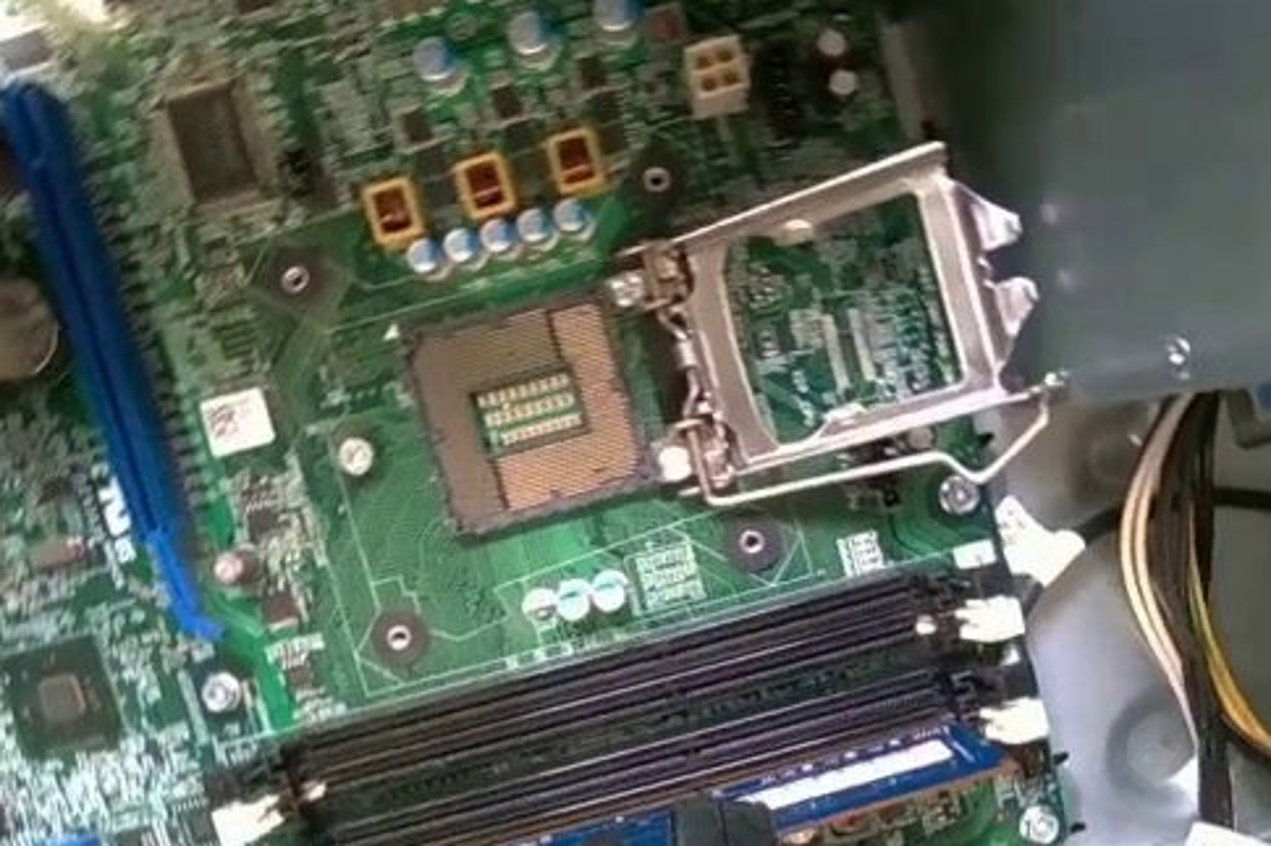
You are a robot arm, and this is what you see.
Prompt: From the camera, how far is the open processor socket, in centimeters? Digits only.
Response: 21.0

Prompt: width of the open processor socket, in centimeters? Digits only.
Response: 3.9

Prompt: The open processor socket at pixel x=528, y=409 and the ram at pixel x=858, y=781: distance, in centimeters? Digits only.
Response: 9.7

